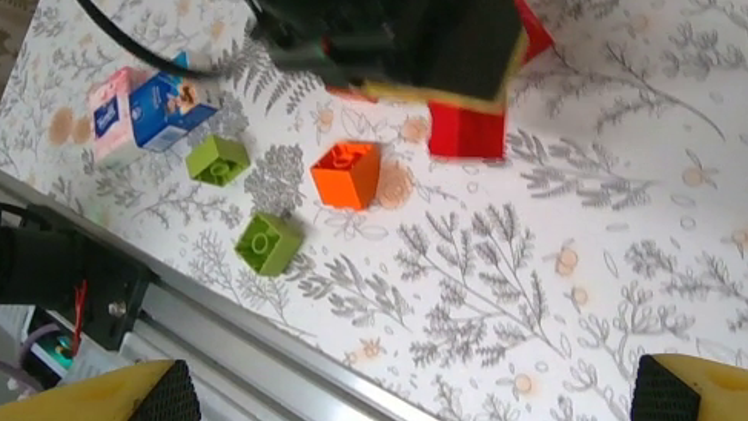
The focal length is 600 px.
Of the orange brick and the flat blue-and-pink packet, which has the smaller depth? Answer: Of the orange brick and the flat blue-and-pink packet, the camera is closer to the orange brick.
To grasp the orange brick, what opening width is needed in inches? Answer: The span of the orange brick from edge to edge is 1.7 inches.
